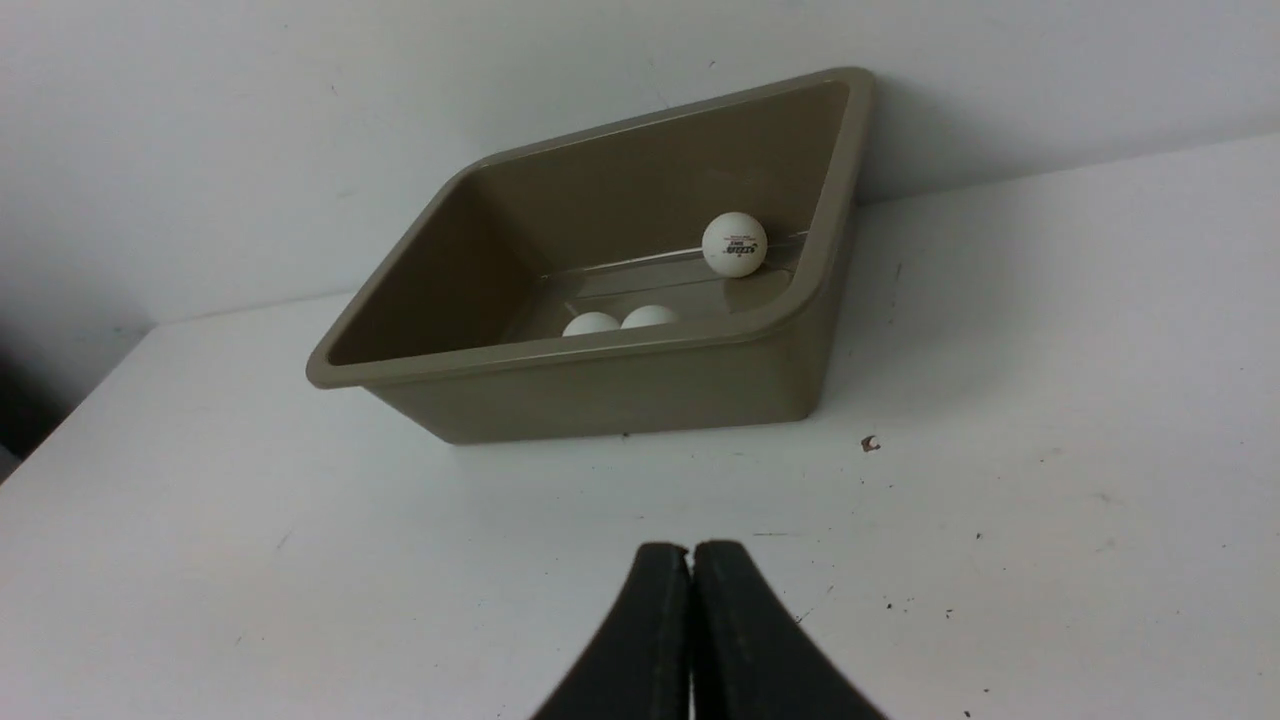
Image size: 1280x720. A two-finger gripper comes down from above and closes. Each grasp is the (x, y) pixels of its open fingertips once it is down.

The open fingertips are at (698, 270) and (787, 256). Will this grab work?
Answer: Yes

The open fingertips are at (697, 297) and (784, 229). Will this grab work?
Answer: No

